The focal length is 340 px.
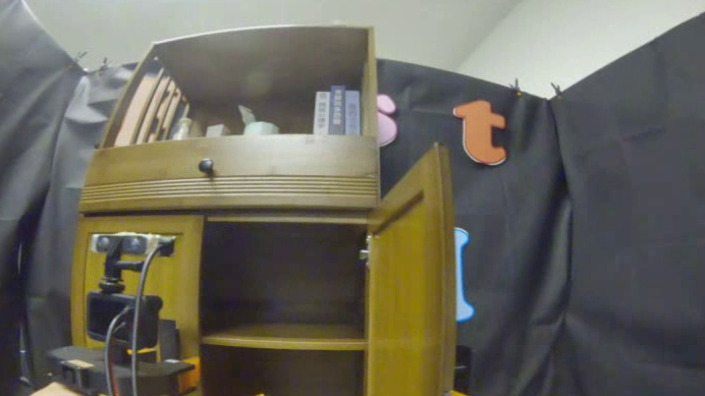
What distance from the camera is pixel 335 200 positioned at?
1.450ft

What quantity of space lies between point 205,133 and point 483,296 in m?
0.813

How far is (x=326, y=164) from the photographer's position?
0.461 metres

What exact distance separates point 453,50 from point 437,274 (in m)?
2.142

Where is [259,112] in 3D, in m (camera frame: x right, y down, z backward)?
(-0.233, -0.256, -0.789)

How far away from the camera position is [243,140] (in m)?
0.460

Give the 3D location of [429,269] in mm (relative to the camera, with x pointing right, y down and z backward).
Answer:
(53, 54, -214)

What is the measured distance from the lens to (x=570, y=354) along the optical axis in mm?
610

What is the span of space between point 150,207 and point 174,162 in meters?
0.081

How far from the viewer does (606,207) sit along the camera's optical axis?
2.129ft

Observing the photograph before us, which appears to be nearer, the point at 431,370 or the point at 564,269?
the point at 431,370

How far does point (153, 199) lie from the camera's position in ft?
1.181

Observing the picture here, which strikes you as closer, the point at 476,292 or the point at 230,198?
the point at 230,198

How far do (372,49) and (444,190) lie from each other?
0.507 meters

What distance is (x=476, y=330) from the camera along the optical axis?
0.650 meters

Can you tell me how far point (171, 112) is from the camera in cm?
71.8

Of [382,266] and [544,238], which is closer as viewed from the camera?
[382,266]

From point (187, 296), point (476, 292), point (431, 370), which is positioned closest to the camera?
point (431, 370)

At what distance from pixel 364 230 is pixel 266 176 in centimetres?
16.9

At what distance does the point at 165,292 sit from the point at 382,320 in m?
0.258

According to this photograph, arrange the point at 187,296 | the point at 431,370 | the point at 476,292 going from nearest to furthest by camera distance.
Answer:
the point at 431,370 → the point at 187,296 → the point at 476,292

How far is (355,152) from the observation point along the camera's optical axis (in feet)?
1.548

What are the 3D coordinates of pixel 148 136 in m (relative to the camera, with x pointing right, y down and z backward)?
(-0.445, -0.179, -0.616)
